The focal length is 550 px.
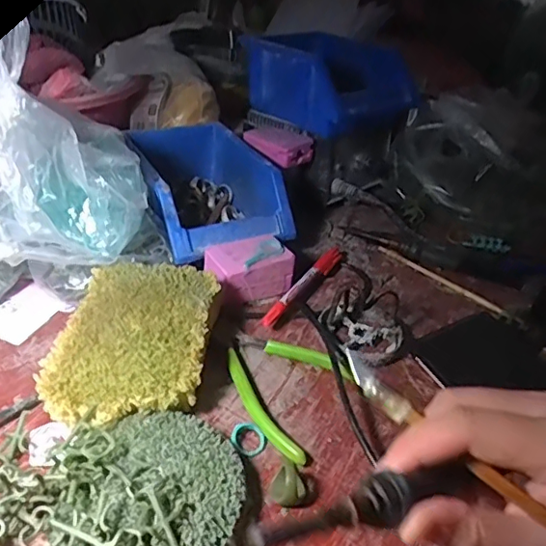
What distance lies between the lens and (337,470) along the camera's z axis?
348mm

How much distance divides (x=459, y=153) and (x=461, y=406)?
15.99 inches

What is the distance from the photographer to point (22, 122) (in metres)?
0.38

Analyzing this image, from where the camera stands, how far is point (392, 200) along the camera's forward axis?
2.175 feet

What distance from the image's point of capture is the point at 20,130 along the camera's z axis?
376 millimetres

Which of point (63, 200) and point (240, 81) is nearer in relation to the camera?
point (63, 200)

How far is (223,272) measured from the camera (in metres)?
0.46

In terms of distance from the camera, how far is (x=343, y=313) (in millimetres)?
461

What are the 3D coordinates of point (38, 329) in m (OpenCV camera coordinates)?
(-0.181, 0.044, 0.427)

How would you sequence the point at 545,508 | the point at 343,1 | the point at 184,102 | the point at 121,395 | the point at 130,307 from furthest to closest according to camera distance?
the point at 343,1 → the point at 184,102 → the point at 130,307 → the point at 121,395 → the point at 545,508

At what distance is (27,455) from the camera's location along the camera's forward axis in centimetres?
32.7

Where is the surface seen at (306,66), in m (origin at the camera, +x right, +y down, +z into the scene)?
(0.033, -0.208, 0.557)

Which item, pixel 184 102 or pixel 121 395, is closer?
pixel 121 395

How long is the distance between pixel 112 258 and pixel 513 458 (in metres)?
0.31

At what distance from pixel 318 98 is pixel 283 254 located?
0.18 m

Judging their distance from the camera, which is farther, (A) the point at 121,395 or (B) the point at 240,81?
(B) the point at 240,81

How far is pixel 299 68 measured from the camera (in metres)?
0.57

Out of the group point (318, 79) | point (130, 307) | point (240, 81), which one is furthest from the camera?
point (240, 81)

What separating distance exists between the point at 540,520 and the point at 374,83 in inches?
20.61

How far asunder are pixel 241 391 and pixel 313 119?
316 mm

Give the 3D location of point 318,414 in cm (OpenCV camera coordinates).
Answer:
(3.2, 9.8, 38.4)

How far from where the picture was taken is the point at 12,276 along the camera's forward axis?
43.8 centimetres

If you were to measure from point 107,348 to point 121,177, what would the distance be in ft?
0.48
